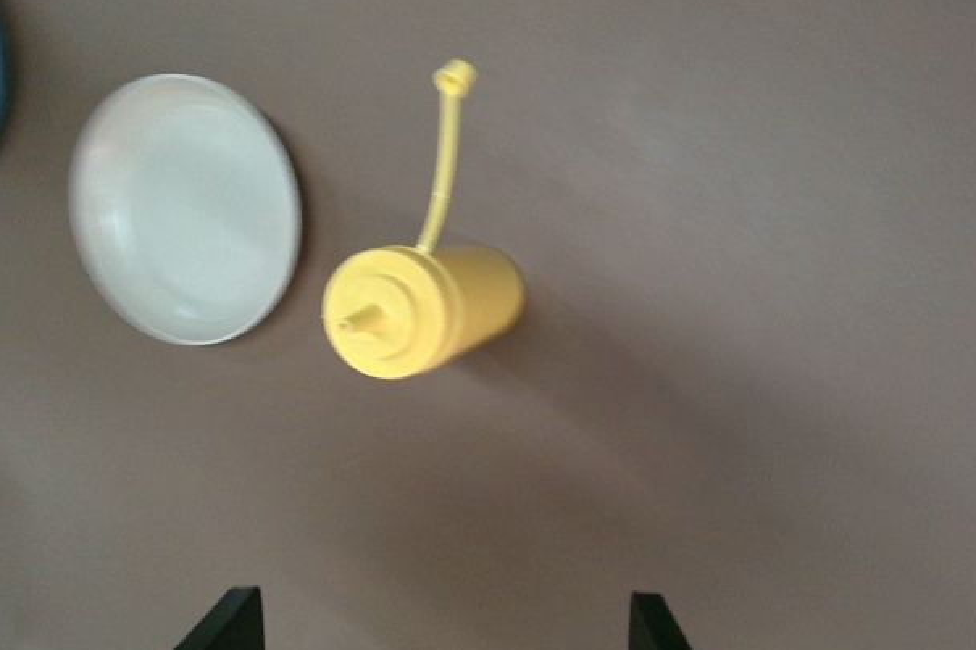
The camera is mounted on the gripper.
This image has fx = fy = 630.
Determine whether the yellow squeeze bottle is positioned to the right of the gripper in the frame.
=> no
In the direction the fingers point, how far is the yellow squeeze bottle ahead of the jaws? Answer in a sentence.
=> The forward offset of the yellow squeeze bottle from the gripper's fingertips along the gripper's pointing direction is 0.125 meters.
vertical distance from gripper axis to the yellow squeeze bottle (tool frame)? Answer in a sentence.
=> The end-effector-frame vertical offset from the gripper line to the yellow squeeze bottle comes out to 0.079 meters up.
